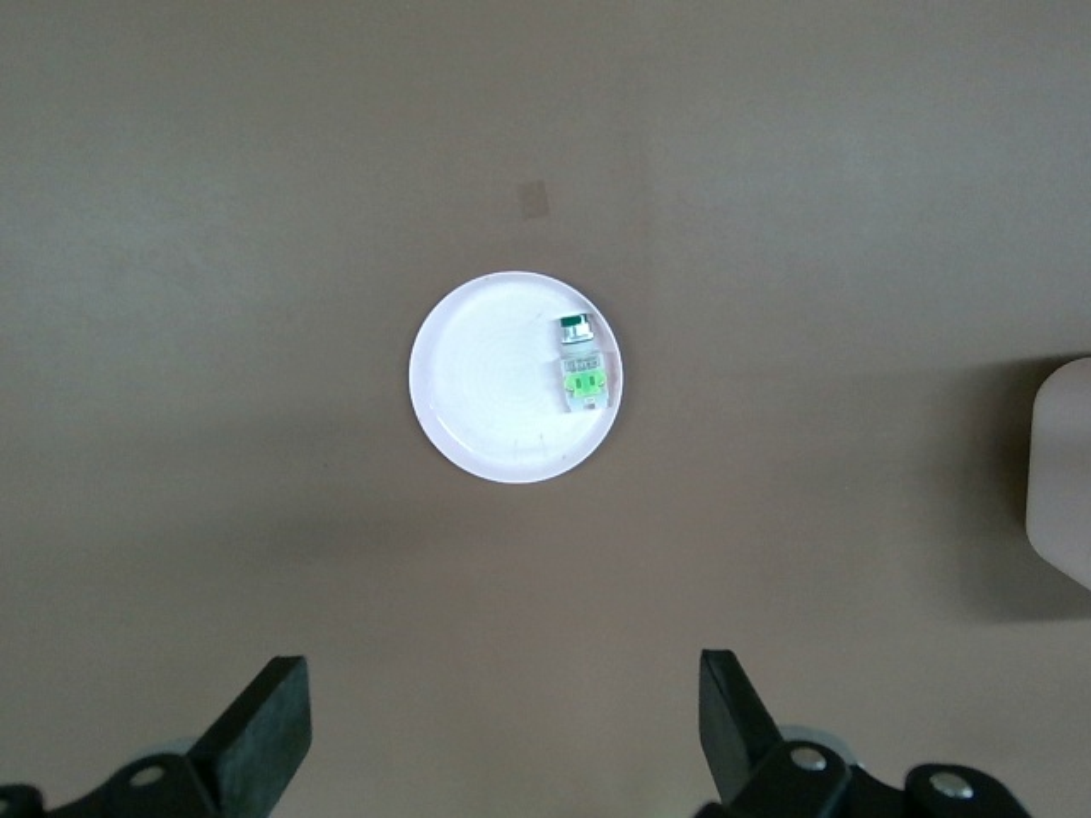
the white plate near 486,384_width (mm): 186
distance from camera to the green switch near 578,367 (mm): 560
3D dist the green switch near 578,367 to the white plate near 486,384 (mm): 86
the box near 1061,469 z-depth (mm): 549
